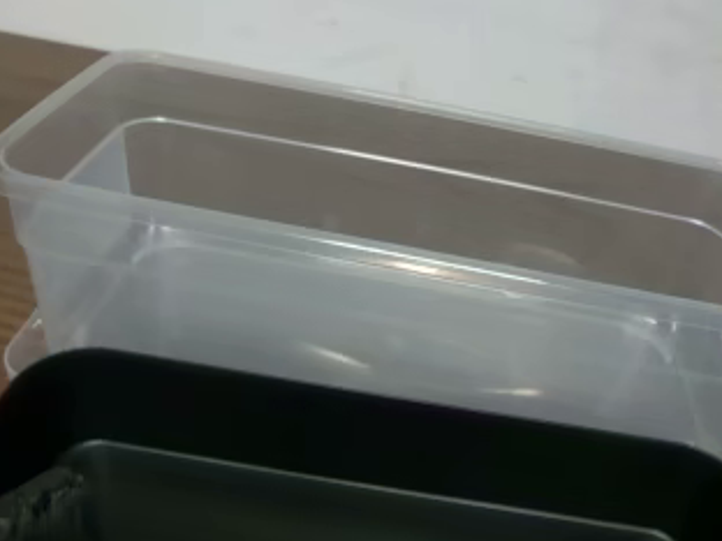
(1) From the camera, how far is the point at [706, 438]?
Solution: Approximately 0.29 m.
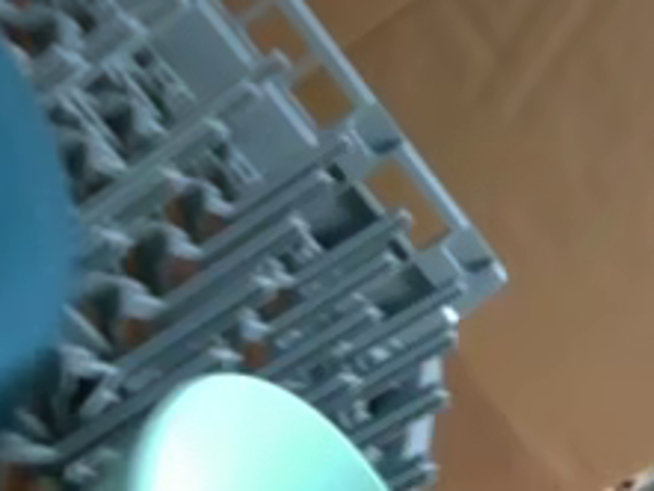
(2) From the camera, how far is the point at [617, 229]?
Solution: Approximately 0.67 m.
